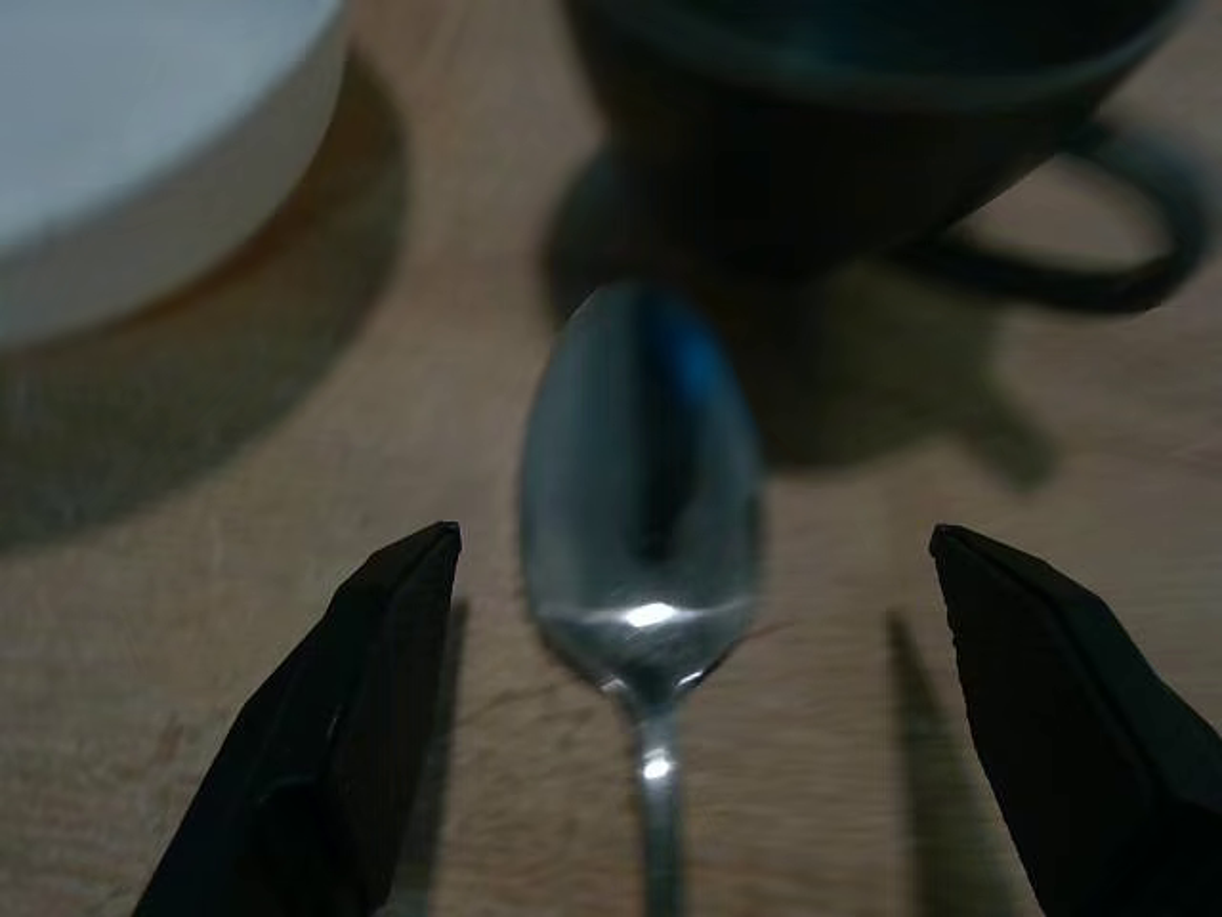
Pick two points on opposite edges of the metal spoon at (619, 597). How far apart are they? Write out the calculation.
True size ≈ 3.3 cm
Edge pixels: (525, 595), (754, 600)
Size in the image = sqrt((754 - 525)^2 + (600 - 595)^2) = 229 px
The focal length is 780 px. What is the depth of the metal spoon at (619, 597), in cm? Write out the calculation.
Depth = focal length * true size / size in the image = 780 * 3.3 / 229 = 11.2 cm
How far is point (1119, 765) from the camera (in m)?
0.066
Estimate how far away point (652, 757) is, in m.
0.107
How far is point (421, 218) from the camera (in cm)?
14.8
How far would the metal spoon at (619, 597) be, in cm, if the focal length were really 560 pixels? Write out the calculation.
Depth = focal length * true size / size in the image = 560 * 3.3 / 229 = 8.1 cm
